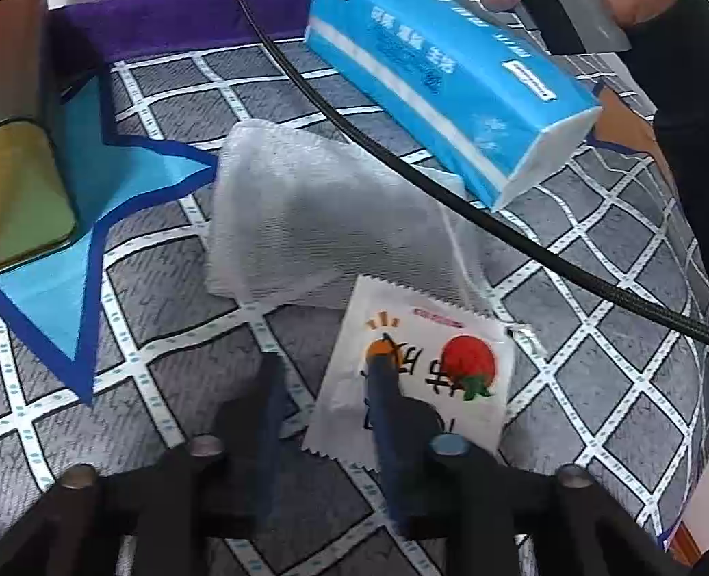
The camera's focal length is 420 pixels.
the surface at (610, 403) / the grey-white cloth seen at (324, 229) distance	145mm
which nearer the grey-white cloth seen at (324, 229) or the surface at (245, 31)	the grey-white cloth seen at (324, 229)
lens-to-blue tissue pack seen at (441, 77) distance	170mm
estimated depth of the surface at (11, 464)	85mm
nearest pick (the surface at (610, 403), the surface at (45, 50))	the surface at (45, 50)
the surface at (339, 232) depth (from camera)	159mm
